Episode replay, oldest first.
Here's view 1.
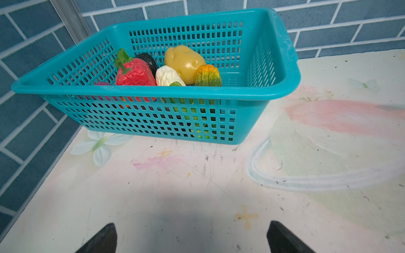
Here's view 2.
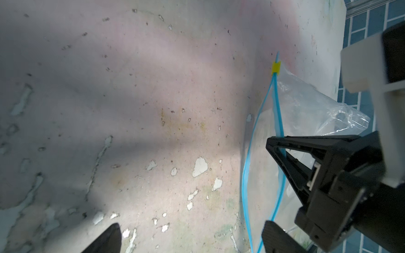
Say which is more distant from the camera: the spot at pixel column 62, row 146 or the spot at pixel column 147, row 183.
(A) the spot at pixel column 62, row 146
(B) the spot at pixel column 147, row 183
B
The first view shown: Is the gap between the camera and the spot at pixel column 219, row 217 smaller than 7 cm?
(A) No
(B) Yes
A
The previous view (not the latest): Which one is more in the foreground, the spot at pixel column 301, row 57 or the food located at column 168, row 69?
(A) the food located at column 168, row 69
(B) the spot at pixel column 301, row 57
A
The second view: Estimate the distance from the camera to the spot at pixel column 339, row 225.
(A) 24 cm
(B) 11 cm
B
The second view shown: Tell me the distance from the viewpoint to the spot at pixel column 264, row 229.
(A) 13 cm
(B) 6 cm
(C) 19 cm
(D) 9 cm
D
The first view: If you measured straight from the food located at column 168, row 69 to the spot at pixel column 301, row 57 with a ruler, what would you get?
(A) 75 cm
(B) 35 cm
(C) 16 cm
B
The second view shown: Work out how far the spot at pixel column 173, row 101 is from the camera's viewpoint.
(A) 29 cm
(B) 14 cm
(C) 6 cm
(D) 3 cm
B
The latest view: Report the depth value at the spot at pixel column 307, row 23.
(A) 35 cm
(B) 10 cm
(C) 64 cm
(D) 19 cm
A
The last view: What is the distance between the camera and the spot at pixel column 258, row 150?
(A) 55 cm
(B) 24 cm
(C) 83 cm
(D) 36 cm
B
